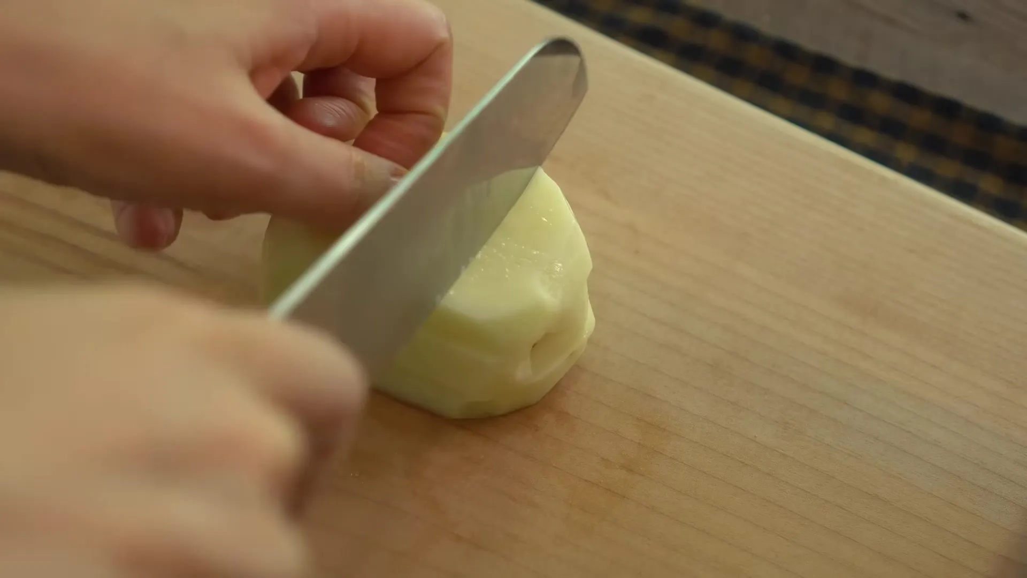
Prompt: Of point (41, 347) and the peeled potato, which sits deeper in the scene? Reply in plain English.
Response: The peeled potato sits farther back.

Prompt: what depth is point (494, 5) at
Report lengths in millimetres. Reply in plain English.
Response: Depth: 399 mm.

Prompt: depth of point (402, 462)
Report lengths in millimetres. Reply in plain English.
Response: That's 299 mm.

